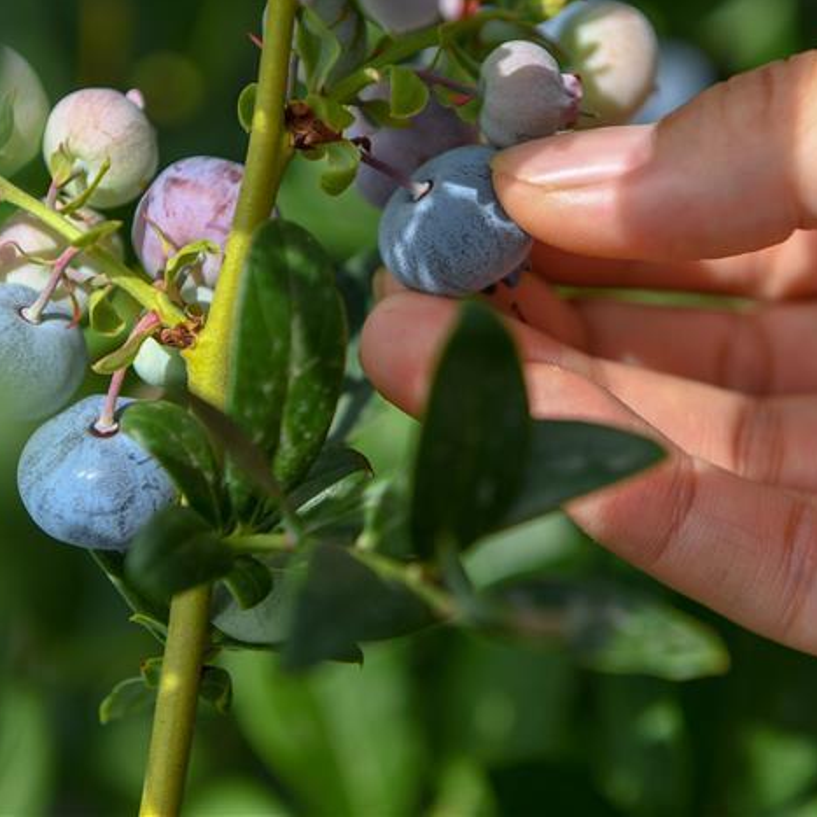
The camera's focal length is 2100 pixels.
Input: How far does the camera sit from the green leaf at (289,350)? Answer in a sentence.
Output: The camera is separated from the green leaf at (289,350) by 19.7 centimetres.
